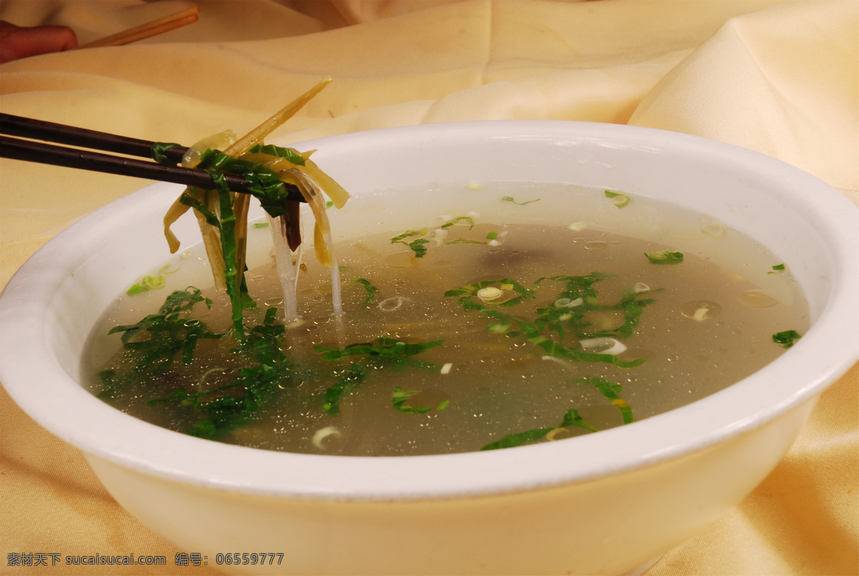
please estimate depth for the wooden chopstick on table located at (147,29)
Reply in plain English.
Estimated at 0.512 metres.
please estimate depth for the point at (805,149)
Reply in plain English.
Estimated at 0.315 metres.
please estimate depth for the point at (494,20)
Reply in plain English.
Estimated at 0.448 metres.
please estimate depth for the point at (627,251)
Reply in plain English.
Estimated at 0.259 metres.
